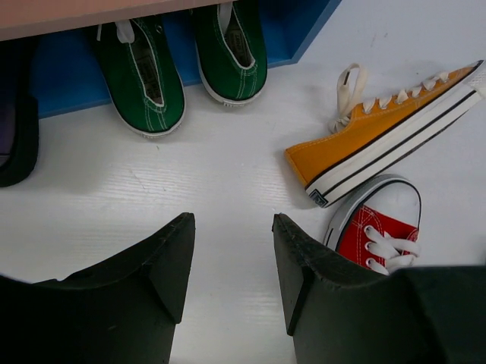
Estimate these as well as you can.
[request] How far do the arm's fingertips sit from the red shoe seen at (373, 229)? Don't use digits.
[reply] twenty centimetres
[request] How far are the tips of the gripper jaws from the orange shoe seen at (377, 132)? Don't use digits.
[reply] twenty-one centimetres
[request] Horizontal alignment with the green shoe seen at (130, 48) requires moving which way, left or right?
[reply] left
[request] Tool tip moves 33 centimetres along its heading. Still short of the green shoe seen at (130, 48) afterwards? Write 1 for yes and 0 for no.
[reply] 0
